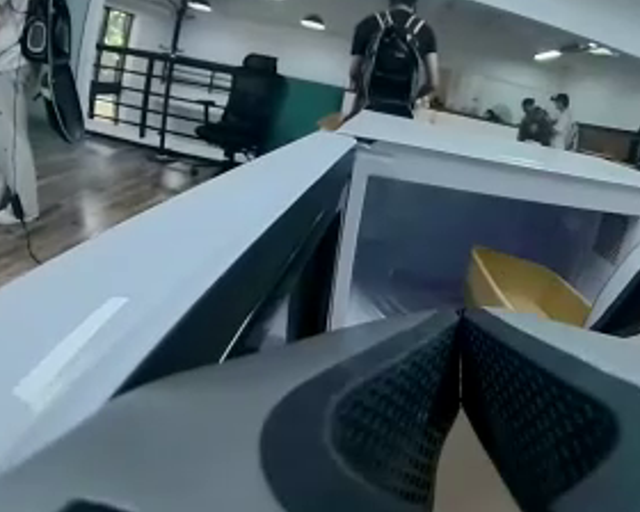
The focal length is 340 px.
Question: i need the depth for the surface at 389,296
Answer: 0.45m

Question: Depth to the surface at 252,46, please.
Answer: 4.86m

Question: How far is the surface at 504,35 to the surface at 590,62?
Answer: 1.40m

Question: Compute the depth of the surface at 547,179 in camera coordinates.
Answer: 0.25m

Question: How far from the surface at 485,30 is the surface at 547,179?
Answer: 4.97m

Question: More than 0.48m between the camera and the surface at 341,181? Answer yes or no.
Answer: no

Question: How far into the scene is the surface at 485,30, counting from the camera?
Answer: 3.69m

